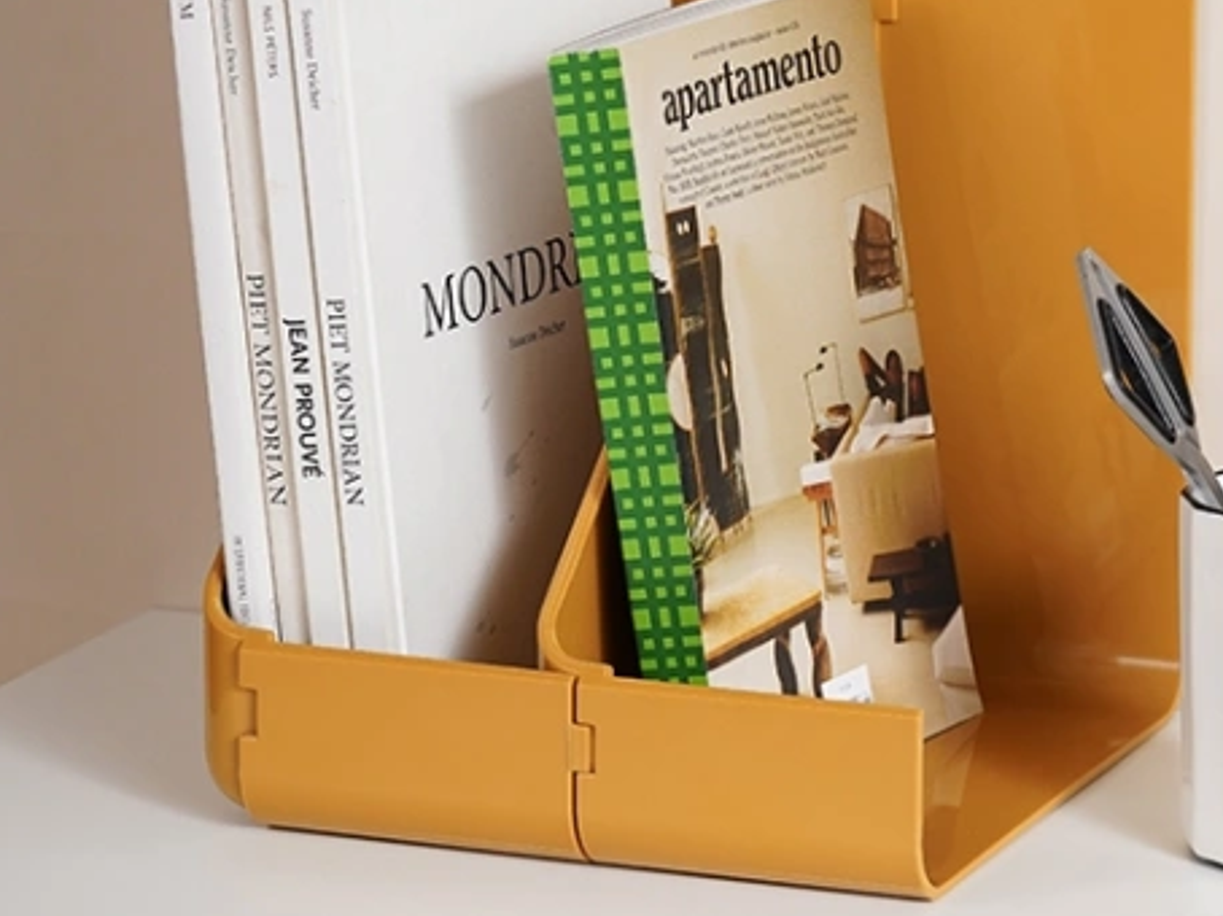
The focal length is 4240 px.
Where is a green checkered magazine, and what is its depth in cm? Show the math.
Location: (763, 351)
Endpoints: (704, 1), (822, 696)
Apparent span = √((822 − 704)² + (696 − 1)²) = 705 px
Actual span ≈ 20.6 cm
Distance = focal length × actual span ÷ apparent span = 4240 × 20.6 ÷ 705 = 123.9 cm
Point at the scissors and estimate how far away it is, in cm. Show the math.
Location: (1146, 375)
Endpoints: (1081, 249), (1218, 515)
Apparent span = √((1218 − 1081)² + (515 − 249)²) = 299 px
Actual span ≈ 8.6 cm
Distance = focal length × actual span ÷ apparent span = 4240 × 8.6 ÷ 299 = 122.0 cm
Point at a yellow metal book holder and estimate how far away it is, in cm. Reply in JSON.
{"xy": [1019, 453], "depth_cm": 133.4}
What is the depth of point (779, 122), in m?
1.24
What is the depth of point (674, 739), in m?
1.19
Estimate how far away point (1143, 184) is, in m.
1.30
